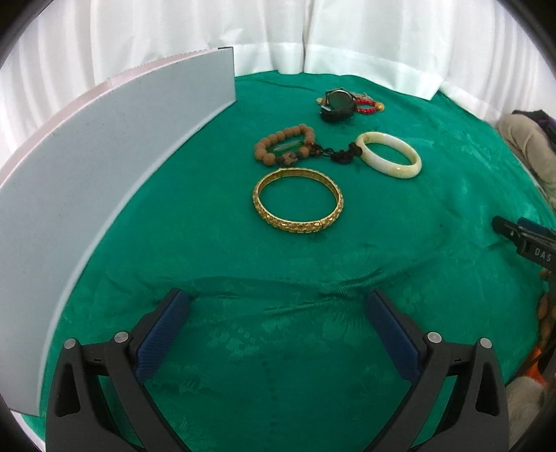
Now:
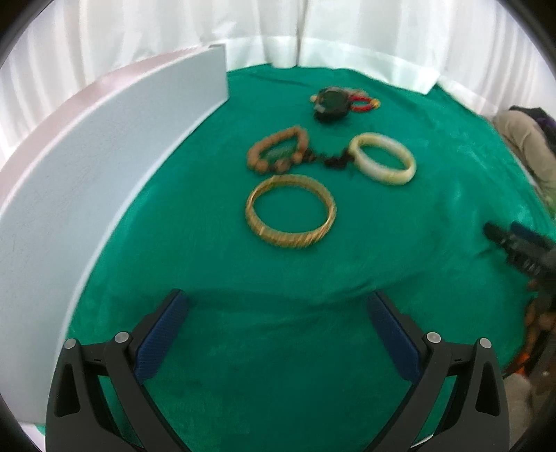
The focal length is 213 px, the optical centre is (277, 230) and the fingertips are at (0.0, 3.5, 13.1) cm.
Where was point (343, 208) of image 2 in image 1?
[351, 199]
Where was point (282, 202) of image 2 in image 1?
[289, 191]
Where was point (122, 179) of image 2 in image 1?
[125, 172]
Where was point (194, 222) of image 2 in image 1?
[199, 210]
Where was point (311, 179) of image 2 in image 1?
[317, 172]
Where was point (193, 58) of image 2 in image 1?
[201, 58]
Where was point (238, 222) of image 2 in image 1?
[245, 210]
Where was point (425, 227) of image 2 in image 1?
[434, 220]
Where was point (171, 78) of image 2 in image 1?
[178, 76]
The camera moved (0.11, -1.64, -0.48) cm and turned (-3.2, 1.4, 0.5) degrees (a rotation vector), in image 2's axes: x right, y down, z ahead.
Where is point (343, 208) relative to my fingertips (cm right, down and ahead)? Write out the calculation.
In image 1: (351, 199)
Lens distortion: small
Without the rotation = (351, 199) rotated by (3.2, -1.4, -0.5) degrees = (346, 186)
Shift in y = 186 − 208 = -22 px
Pixels from centre = 186 − 230 = -44 px
Depth = (focal length × move down − pixels from centre × move ahead) / shift = (213 × (-1.64) − (-44) × (-0.48)) / (-22) = (-349.32 − 21.12) / (-22) = -370.44 / (-22) = 16.8 cm
Right of the camera ≈ 5.4 cm
Down from the camera ≈ -1.8 cm
Offset = (right, down, depth) − fingertips = (5.4, -1.8, 16.8) − (0.0, 3.5, 13.1) = (5.4, -5.3, 3.7) cm
Is that point where the fingertips would close? no
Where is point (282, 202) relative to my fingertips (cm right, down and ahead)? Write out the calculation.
In image 1: (289, 191)
Lens distortion: small
Without the rotation = (289, 191) rotated by (3.2, -1.4, -0.5) degrees = (283, 179)
Shift in y = 179 − 202 = -23 px
Pixels from centre = 179 − 230 = -51 px
Depth = (focal length × move down − pixels from centre × move ahead) / shift = (213 × (-1.64) − (-51) × (-0.48)) / (-23) = (-349.32 − 24.48) / (-23) = -373.8 / (-23) = 16.3 cm
Right of the camera = (x − centre x) × depth / focal length = (282 − 277) × 16.3 / 213 = 0.4 cm
Down from the camera = (y − centre y) × depth / focal length = (202 − 230) × 16.3 / 213 = -2.1 cm
Offset = (right, down, depth) − fingertips = (0.4, -2.1, 16.3) − (0.0, 3.5, 13.1) = (0.4, -5.6, 3.2) cm
Is that point where the fingertips would close? no
